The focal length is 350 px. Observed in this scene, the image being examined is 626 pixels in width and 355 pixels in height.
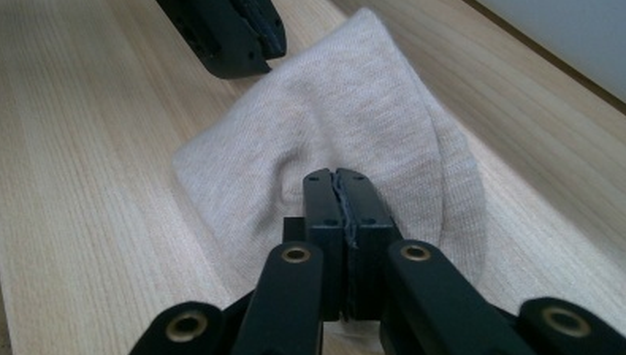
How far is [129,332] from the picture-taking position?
0.111 metres

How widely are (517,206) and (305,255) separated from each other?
87 mm

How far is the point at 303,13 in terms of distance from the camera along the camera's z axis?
16.3 centimetres

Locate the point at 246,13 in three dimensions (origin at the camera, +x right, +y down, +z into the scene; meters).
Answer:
(-0.024, -0.060, 0.123)

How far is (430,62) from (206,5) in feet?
0.294

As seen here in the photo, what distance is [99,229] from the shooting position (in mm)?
128

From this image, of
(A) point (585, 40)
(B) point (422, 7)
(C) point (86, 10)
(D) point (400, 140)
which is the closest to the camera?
(D) point (400, 140)

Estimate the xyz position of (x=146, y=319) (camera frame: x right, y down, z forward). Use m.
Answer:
(-0.055, 0.047, 0.112)

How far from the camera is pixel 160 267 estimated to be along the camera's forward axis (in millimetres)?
119

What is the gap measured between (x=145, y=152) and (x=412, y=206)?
10.9 cm

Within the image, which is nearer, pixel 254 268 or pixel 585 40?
pixel 254 268

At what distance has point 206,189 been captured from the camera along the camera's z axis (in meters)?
0.101

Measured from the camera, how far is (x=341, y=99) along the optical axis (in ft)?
0.309

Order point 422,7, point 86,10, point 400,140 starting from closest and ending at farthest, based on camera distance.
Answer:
point 400,140 → point 422,7 → point 86,10

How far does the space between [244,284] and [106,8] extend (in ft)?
0.559

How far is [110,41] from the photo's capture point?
0.171 m

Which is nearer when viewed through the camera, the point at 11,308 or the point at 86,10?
the point at 11,308

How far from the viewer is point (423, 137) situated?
0.090m

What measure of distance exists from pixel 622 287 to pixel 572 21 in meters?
0.086

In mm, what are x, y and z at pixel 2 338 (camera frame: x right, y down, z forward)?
(-109, 57, 118)

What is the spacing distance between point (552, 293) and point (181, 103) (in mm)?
151

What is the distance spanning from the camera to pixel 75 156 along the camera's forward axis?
5.65 inches

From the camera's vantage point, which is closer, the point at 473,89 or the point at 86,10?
the point at 473,89
